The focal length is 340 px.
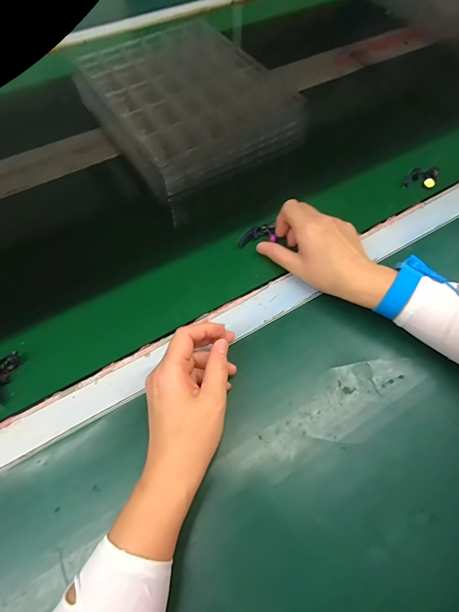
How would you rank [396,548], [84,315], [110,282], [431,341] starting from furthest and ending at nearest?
1. [110,282]
2. [84,315]
3. [431,341]
4. [396,548]

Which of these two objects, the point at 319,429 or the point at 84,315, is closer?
the point at 319,429

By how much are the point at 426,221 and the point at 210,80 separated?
368 mm

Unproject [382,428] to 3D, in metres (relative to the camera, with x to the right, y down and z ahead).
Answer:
(0.138, 0.111, 0.308)

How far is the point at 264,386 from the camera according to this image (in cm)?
32.4

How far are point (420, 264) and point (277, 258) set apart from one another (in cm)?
14.3

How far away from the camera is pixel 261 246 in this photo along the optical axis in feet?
1.290

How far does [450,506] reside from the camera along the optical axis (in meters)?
0.285

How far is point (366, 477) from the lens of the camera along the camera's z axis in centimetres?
29.0

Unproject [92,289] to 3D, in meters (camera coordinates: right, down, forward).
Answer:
(-0.367, -0.045, 0.913)

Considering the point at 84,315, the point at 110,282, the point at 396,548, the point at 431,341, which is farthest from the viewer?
the point at 110,282

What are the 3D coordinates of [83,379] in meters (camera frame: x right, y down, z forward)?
(-0.143, 0.072, 0.333)

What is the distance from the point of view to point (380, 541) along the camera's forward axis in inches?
10.62

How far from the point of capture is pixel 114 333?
0.491 m

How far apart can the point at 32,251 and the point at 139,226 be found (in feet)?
0.961

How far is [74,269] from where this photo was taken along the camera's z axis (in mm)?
892

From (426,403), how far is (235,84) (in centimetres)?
48.4

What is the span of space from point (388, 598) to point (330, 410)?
140mm

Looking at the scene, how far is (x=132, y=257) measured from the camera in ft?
3.258

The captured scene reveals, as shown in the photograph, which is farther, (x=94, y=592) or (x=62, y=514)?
(x=62, y=514)

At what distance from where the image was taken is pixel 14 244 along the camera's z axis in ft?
2.610

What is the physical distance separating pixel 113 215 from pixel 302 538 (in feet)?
2.964

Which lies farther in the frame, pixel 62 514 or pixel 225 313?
pixel 225 313
